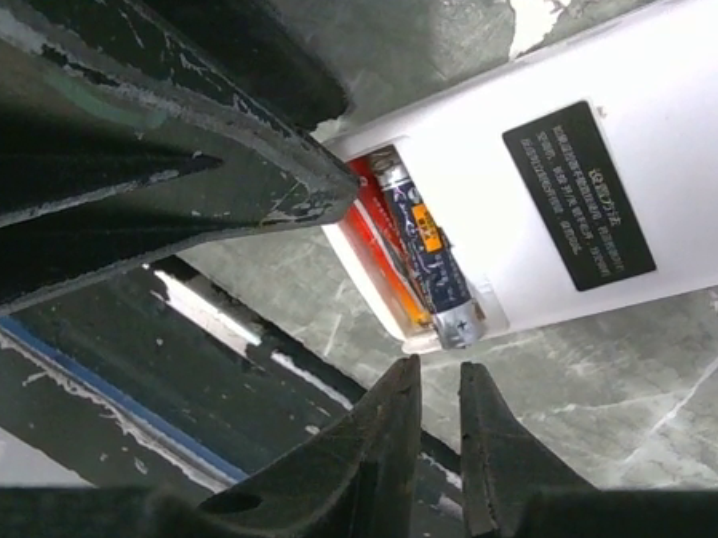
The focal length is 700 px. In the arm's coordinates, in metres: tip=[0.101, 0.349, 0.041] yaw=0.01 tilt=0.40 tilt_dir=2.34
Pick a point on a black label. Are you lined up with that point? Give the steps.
Black label: pixel (558, 149)
Spot straight below the gripper: (454, 340)
Offset right in the picture ≈ 0.020 m
Offset up in the picture ≈ 0.049 m
Picture right, in the arm's axes = (cos(yaw), sin(yaw)) = (cos(0.01), sin(0.01)) = (1.000, 0.010)
Picture up, in the arm's axes = (-sin(yaw), cos(yaw)) = (-0.010, 1.000)
Move = offset right × picture right + offset up × picture up = 0.020 × (1.000, 0.010) + 0.049 × (-0.010, 1.000) = (0.020, 0.049) m
Target = tip + move = (0.101, 0.349) + (0.020, 0.049) = (0.121, 0.398) m
Length of the move = √(0.020² + 0.049²) = 0.053 m
Lined up (within 0.02 m)? 0.053 ≥ 0.02, so no
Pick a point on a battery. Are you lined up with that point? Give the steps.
Battery: pixel (435, 273)
Spot straight below the gripper: (454, 340)
Offset right in the picture ≈ -0.005 m
Offset up in the picture ≈ 0.017 m
Picture right, in the arm's axes = (cos(yaw), sin(yaw)) = (cos(0.01), sin(0.01)) = (1.000, 0.010)
Picture up, in the arm's axes = (-sin(yaw), cos(yaw)) = (-0.010, 1.000)
Move = offset right × picture right + offset up × picture up = -0.005 × (1.000, 0.010) + 0.017 × (-0.010, 1.000) = (-0.005, 0.017) m
Target = tip + move = (0.101, 0.349) + (-0.005, 0.017) = (0.096, 0.366) m
Length of the move = √((-0.005)² + 0.017²) = 0.018 m
Lined up (within 0.02 m)? 0.018 < 0.02, so yes
